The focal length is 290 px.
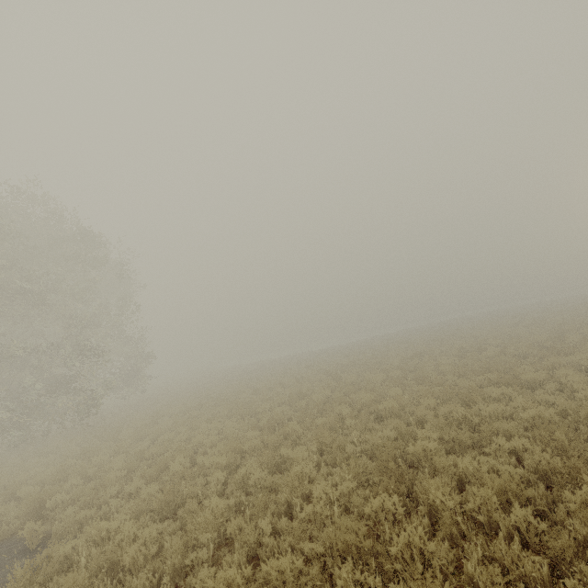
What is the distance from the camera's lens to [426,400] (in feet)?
32.3

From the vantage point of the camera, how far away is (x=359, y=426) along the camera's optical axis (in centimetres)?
925

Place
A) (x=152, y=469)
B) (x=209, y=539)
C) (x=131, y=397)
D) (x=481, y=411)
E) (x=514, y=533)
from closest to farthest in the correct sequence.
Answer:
(x=514, y=533) → (x=209, y=539) → (x=481, y=411) → (x=152, y=469) → (x=131, y=397)

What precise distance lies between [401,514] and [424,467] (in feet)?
7.38

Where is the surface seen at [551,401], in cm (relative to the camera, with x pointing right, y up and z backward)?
(720, -302, -822)

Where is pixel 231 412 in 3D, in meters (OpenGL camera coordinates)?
(-3.44, -6.51, -16.08)

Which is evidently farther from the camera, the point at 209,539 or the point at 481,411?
the point at 481,411

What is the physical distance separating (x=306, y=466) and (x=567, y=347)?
12.9m

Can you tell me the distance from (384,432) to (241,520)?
14.7ft

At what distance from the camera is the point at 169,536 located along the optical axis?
609cm

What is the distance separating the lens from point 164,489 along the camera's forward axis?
7117mm

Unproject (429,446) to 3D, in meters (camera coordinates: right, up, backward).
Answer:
(3.03, -3.40, -6.57)

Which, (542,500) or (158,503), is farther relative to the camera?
(158,503)

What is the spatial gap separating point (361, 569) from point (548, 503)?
10.8ft

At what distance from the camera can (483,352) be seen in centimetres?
1631

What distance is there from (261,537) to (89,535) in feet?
12.3

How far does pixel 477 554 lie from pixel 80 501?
9.90 meters

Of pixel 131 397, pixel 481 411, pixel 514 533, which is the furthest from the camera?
pixel 131 397

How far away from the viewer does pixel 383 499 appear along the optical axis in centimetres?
539

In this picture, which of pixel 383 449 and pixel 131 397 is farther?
pixel 131 397

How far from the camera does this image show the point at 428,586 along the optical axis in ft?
10.8

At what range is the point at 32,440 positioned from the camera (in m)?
19.1
